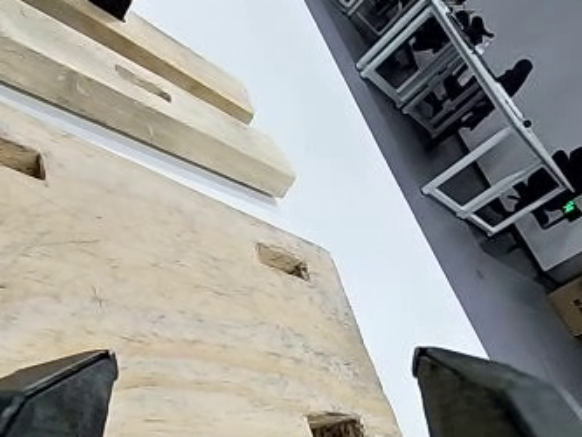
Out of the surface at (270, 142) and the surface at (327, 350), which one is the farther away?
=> the surface at (270, 142)
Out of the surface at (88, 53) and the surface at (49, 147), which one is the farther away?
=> the surface at (88, 53)
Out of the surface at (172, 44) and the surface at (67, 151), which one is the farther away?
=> the surface at (172, 44)
